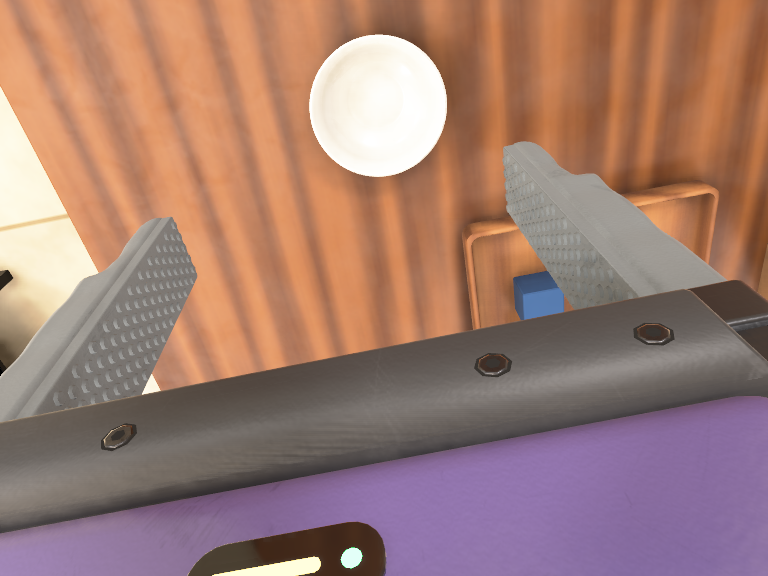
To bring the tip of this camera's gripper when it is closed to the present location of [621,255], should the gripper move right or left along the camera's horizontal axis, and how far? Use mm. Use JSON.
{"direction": "right", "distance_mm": 61}

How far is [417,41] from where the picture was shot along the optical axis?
40.7 cm

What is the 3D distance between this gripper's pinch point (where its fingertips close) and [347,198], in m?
0.29

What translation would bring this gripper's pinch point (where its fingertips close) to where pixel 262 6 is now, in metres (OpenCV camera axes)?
(-0.074, -0.178, 0.205)

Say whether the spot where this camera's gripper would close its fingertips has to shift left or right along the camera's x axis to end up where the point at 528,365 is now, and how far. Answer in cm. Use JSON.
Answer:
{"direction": "right", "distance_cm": 3.2}

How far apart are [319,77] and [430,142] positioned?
9.4 centimetres

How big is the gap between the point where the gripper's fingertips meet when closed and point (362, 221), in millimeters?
297

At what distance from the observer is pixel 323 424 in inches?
2.61

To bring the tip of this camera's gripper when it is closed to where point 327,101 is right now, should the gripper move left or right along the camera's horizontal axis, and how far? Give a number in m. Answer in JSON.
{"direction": "left", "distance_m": 0.029}

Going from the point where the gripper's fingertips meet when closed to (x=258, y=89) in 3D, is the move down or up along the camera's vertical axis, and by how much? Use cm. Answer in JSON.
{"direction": "up", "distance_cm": 12.8}

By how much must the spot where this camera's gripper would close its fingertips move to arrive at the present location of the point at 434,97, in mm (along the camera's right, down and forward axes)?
(52, -117, 220)

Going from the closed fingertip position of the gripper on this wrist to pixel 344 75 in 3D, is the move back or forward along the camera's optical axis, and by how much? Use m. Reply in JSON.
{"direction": "forward", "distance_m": 0.222}

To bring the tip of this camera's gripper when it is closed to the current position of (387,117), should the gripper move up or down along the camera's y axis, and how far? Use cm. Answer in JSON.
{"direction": "up", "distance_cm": 11.0}

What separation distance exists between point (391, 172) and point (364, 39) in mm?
96

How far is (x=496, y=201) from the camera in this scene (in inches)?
18.81

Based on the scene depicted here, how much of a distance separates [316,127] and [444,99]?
0.313 feet

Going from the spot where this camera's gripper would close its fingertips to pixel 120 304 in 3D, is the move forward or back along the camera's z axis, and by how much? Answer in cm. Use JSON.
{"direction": "back", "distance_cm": 4.8}

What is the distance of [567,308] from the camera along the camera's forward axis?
536 millimetres

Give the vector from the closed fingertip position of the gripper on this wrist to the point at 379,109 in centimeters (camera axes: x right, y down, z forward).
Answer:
(1.0, -11.5, 24.0)

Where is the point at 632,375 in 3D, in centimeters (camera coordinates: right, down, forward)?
(2.9, 1.0, 6.3)
